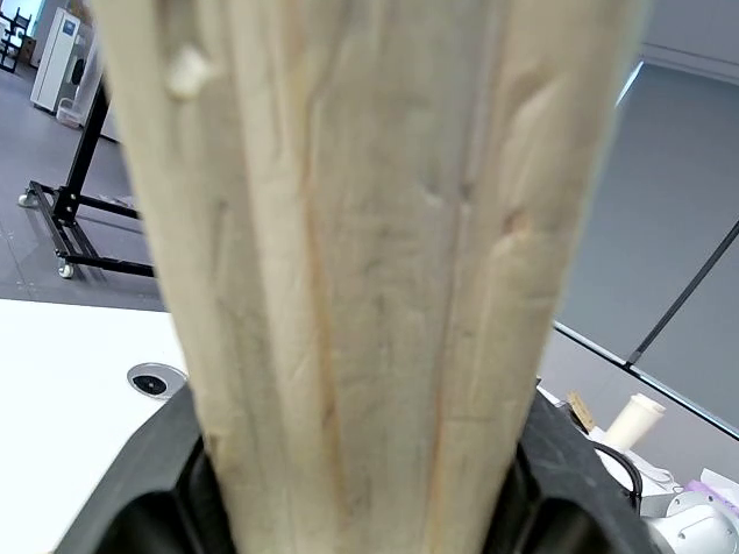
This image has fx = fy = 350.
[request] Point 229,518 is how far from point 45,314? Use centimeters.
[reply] It's about 41.4 cm.
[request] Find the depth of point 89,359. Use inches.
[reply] Approximately 12.8 in.
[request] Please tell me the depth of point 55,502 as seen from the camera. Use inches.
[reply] Approximately 8.1 in.
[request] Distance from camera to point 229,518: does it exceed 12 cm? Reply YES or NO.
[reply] NO.
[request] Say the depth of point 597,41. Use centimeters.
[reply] I'd say 3.8 cm.
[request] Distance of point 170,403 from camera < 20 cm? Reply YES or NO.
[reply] YES.
